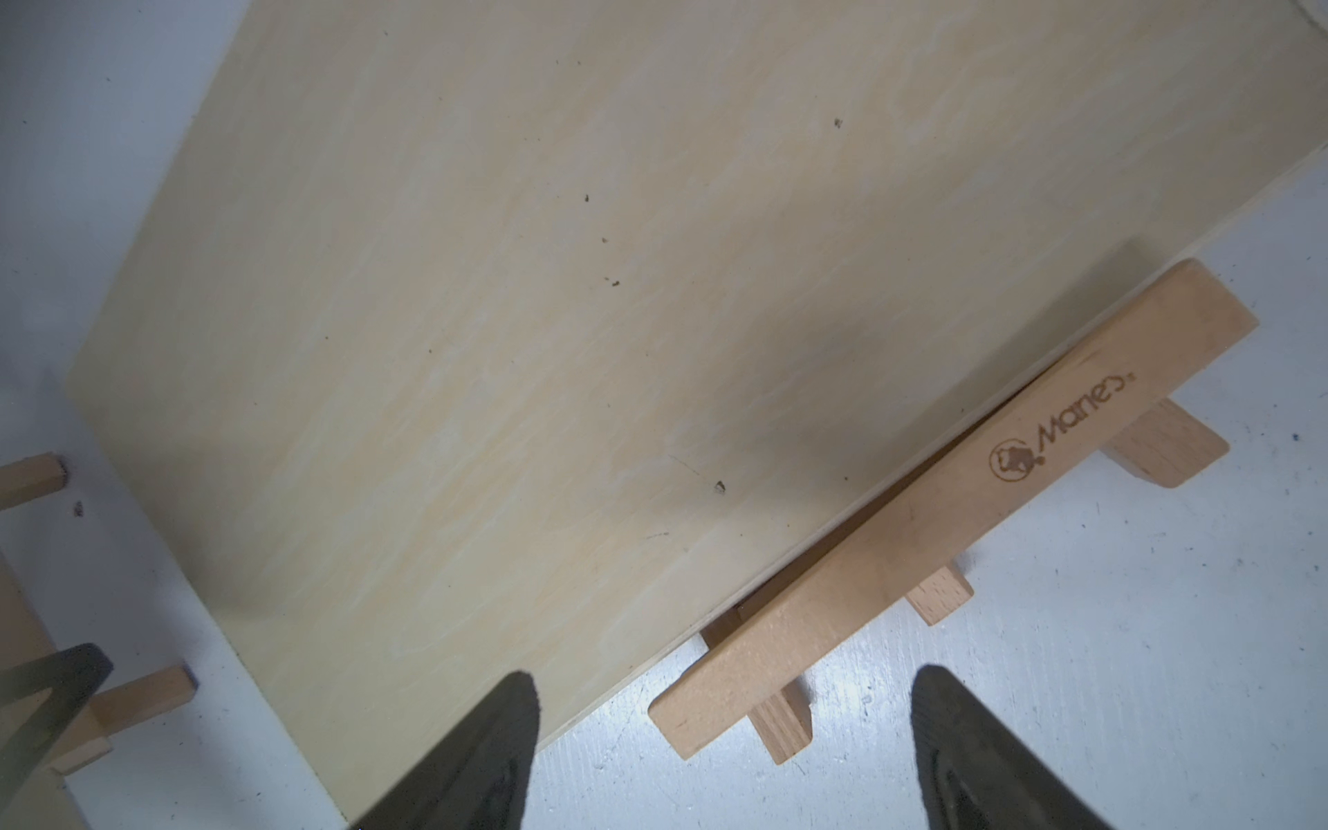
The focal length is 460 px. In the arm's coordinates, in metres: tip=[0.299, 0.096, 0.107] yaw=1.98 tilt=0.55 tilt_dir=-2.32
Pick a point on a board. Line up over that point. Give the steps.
Board: pixel (569, 283)
Going straight down, the gripper lands at: (736, 619)
Error right in the picture ≈ -0.064 m
Error up in the picture ≈ 0.103 m
Picture right, in the arm's axes = (cos(yaw), sin(yaw)) = (cos(1.98), sin(1.98)) = (-0.398, 0.917)
Picture up, in the arm's axes = (-sin(yaw), cos(yaw)) = (-0.917, -0.398)
Move = error right · picture right + error up · picture up = -0.064 · (-0.398, 0.917) + 0.103 · (-0.917, -0.398) = (-0.069, -0.100) m
Goal = tip + move = (0.299, 0.096) + (-0.069, -0.100) = (0.230, -0.004) m
Length of the move = √((-0.069)² + (-0.100)²) = 0.121 m
Lined up before the move (within 0.02 m)? 0.121 ≥ 0.02, so no
